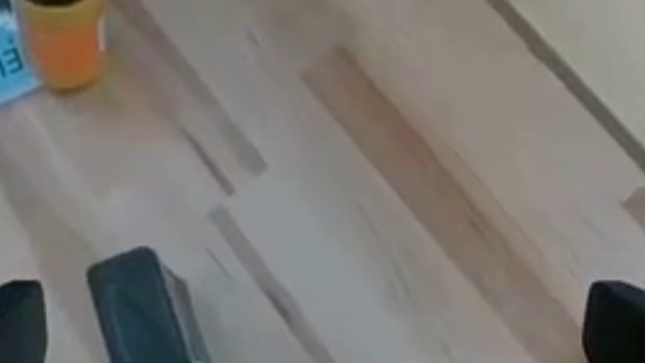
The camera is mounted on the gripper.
Please report the distance between the lens and pixel [300, 79].

It's about 441 mm away.

Give me the range from the camera to pixel [154, 176].

I'd estimate 425 mm.

How far away does pixel [96, 120] sit from the point where this was shot?

About 434 mm from the camera.

